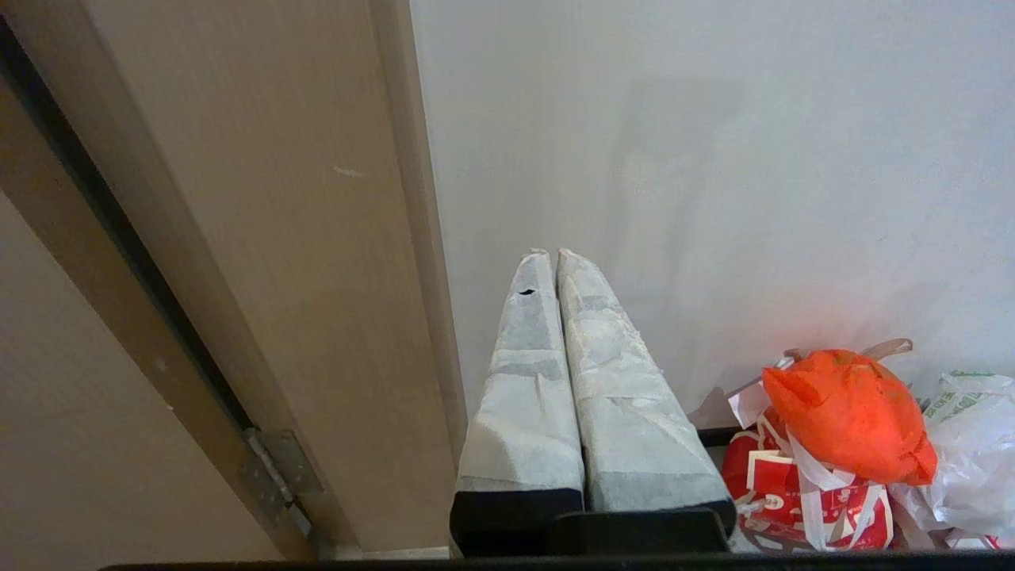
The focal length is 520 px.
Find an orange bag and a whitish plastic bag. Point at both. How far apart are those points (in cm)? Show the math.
Orange bag: pixel (844, 403), depth ≈ 68.6 cm
Whitish plastic bag: pixel (967, 502), depth ≈ 74.5 cm
Difference in the image plane ≈ 26.7 cm
Depth difference = 74.5 − 68.6 = 5.9 cm
Distance = √(difference in the image plane² + depth difference²) = √(26.7² + 5.9²) = 27.3 cm
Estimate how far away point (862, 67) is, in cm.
54.0
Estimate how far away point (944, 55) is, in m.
0.538
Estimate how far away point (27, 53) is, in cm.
35.8
